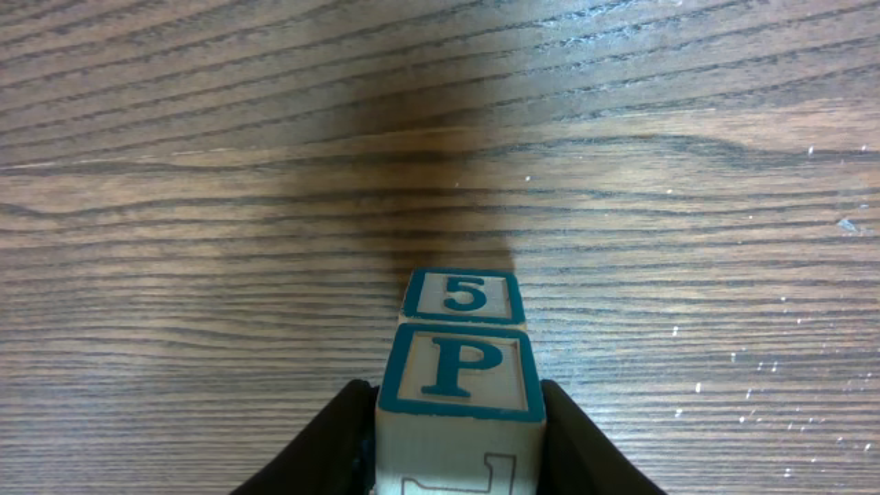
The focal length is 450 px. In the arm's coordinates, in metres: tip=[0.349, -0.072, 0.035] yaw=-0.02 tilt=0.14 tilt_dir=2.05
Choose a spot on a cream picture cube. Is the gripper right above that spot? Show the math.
Cream picture cube: at (459, 406)
Where the gripper would land: (436, 406)
Offset right in the picture ≈ 0.005 m
Offset up in the picture ≈ 0.012 m
Picture right, in the arm's axes = (cos(yaw), sin(yaw)) = (cos(-0.02), sin(-0.02)) = (1.000, -0.020)
Picture up, in the arm's axes = (-sin(yaw), cos(yaw)) = (0.020, 1.000)
Move = offset right × picture right + offset up × picture up = 0.005 × (1.000, -0.020) + 0.012 × (0.020, 1.000) = (0.005, 0.012) m
Goal = tip + move = (0.349, -0.072) + (0.005, 0.012) = (0.354, -0.060) m
Length of the move = √(0.005² + 0.012²) = 0.013 m
Lined up (within 0.02 m)? 0.013 < 0.02, so yes
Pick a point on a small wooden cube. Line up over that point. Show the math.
Small wooden cube: at (457, 296)
Where the gripper would land: (436, 406)
Offset right in the picture ≈ 0.003 m
Offset up in the picture ≈ 0.014 m
Picture right, in the arm's axes = (cos(yaw), sin(yaw)) = (cos(-0.02), sin(-0.02)) = (1.000, -0.020)
Picture up, in the arm's axes = (-sin(yaw), cos(yaw)) = (0.020, 1.000)
Move = offset right × picture right + offset up × picture up = 0.003 × (1.000, -0.020) + 0.014 × (0.020, 1.000) = (0.003, 0.014) m
Goal = tip + move = (0.349, -0.072) + (0.003, 0.014) = (0.352, -0.058) m
Length of the move = √(0.003² + 0.014²) = 0.014 m
Lined up to begin with (within 0.02 m)? 0.014 < 0.02, so yes
